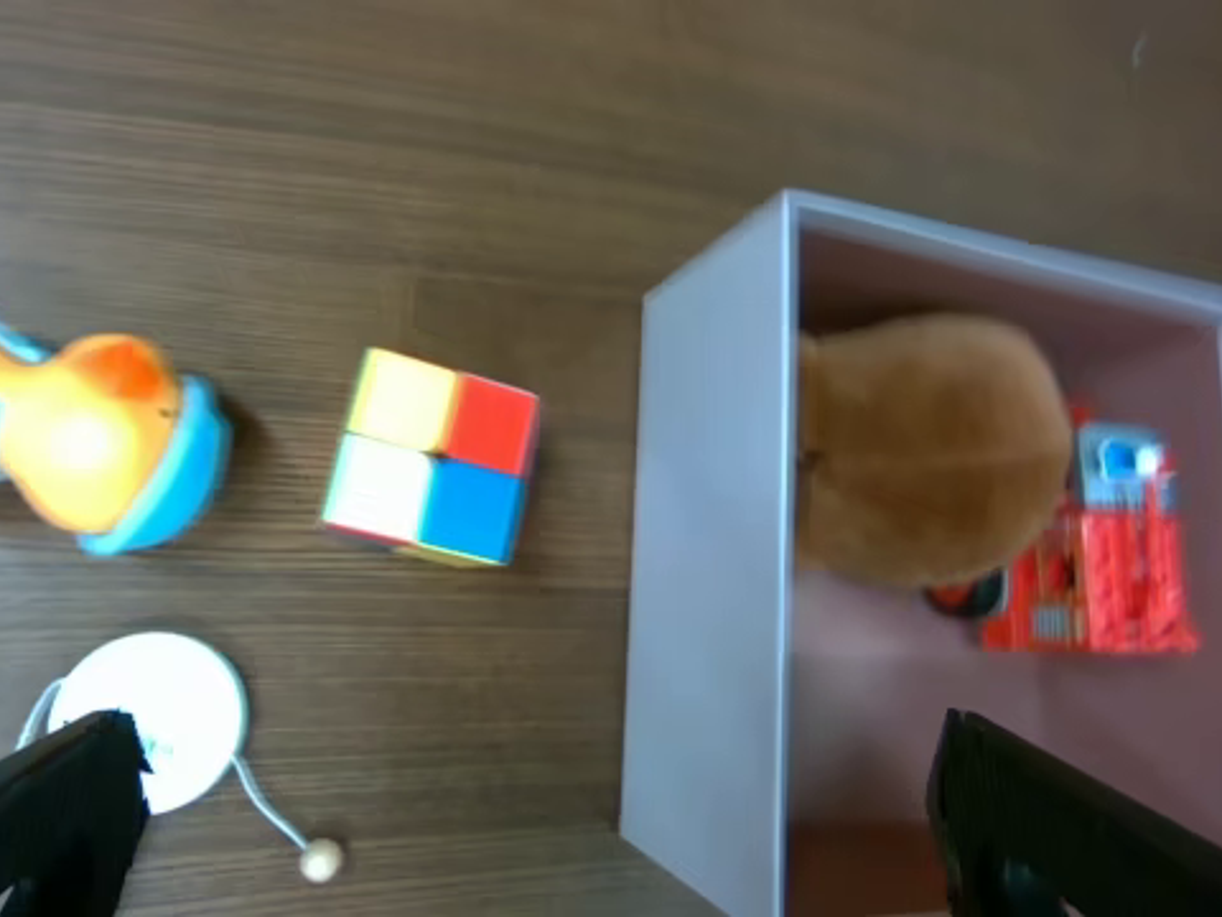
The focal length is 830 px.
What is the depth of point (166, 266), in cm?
25.9
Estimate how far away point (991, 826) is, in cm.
8.3
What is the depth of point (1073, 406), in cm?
32.8
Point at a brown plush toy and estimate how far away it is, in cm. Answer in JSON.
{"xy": [933, 406], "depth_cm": 24.0}
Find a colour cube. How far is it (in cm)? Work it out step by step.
Location: (428, 480)
Opposite edges: (344, 437), (526, 488)
Span in the image = √((526 − 344)² + (488 − 437)²) = 189 px
Real span ≈ 5.1 cm
Depth = focal length × real span / span in the image = 830 × 5.1 / 189 = 22.4 cm
